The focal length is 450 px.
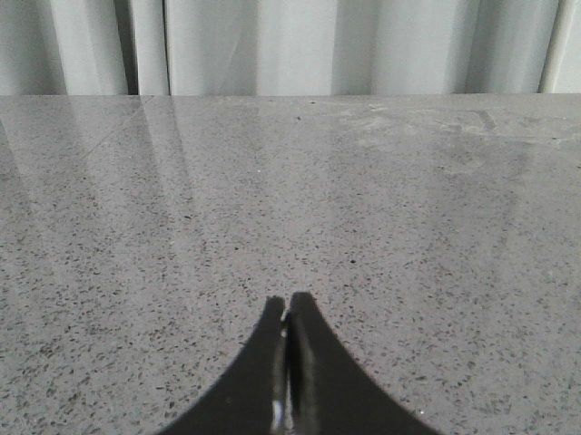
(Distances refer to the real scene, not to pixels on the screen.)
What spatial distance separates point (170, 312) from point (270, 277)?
0.059 metres

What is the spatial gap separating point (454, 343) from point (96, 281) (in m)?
0.196

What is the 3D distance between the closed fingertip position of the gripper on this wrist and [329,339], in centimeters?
2.8

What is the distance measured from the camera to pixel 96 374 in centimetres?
19.9

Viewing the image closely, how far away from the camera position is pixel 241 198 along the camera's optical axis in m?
0.354

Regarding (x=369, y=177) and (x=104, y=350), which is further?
(x=369, y=177)

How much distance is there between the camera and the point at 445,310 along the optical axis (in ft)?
0.773

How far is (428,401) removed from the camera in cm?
18.7

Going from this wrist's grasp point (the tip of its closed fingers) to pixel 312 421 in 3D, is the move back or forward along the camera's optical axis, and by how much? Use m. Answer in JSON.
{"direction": "back", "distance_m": 0.052}

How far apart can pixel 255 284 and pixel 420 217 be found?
139 millimetres

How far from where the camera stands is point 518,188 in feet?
1.208

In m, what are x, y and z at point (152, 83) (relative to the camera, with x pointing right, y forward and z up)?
(-0.192, 0.638, 0.175)

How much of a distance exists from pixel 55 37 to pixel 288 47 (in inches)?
12.95

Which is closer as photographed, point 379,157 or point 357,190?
point 357,190

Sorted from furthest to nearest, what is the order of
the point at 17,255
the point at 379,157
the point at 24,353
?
1. the point at 379,157
2. the point at 17,255
3. the point at 24,353

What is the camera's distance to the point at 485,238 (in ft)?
0.982

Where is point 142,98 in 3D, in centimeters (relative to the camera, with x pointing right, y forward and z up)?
(-20.6, 64.2, 15.5)

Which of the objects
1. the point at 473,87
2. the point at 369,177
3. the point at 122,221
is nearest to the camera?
the point at 122,221

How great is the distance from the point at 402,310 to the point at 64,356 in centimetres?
16.7

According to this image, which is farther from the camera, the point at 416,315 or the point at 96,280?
the point at 96,280

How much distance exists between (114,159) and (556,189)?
0.391m

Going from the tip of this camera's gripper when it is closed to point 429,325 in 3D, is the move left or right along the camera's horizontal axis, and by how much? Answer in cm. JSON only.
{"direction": "right", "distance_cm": 6.8}

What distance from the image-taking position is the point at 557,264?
273 millimetres

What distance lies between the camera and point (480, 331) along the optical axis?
0.223 metres

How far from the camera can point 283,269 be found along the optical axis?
269mm

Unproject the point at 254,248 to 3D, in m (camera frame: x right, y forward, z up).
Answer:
(-0.021, 0.289, -0.027)

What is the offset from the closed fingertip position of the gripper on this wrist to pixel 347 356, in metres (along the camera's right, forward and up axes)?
(0.008, -0.033, 0.004)
